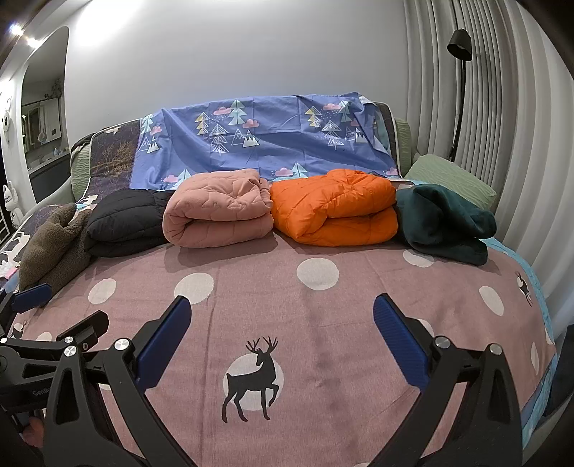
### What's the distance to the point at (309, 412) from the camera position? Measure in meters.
0.171 meters

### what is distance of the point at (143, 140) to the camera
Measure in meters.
1.011 meters

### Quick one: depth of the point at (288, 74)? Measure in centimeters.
108.9 centimeters

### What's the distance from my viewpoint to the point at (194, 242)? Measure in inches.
15.7 inches

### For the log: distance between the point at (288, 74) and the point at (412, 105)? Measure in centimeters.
88.4 centimeters

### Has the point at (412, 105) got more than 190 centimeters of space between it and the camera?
no

